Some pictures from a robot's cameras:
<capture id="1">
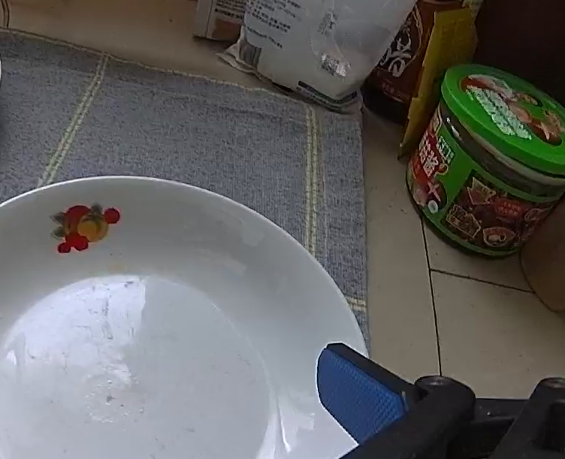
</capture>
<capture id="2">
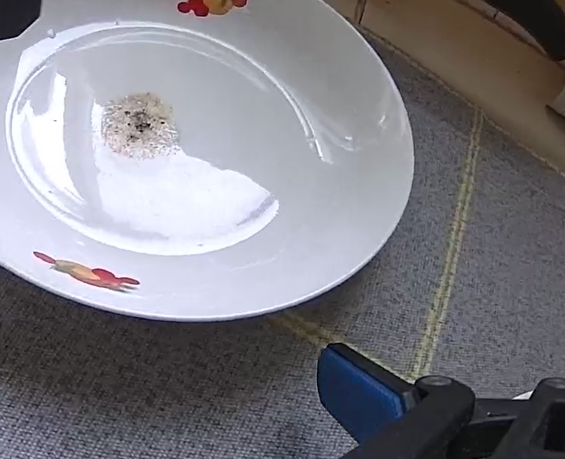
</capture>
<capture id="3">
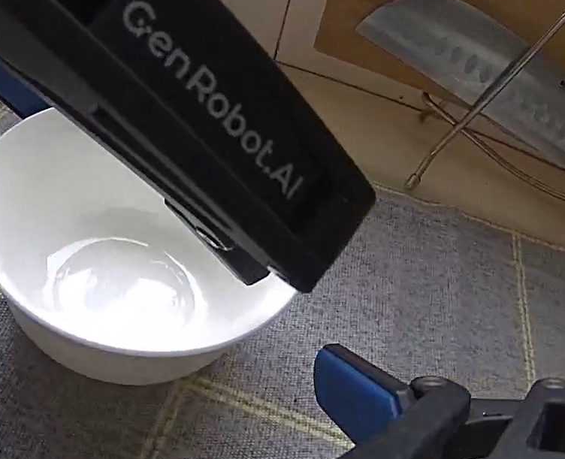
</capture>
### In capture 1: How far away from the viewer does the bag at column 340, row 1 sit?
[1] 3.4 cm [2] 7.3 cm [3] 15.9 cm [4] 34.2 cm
[4] 34.2 cm

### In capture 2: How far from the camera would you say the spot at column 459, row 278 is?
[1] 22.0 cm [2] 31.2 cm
[1] 22.0 cm

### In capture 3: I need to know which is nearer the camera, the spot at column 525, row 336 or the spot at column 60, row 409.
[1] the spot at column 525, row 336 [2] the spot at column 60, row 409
[2] the spot at column 60, row 409

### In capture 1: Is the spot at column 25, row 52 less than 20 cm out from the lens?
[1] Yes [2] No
[2] No

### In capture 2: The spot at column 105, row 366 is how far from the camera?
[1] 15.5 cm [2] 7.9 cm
[1] 15.5 cm

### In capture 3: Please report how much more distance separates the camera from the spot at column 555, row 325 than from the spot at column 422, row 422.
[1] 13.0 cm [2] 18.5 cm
[2] 18.5 cm

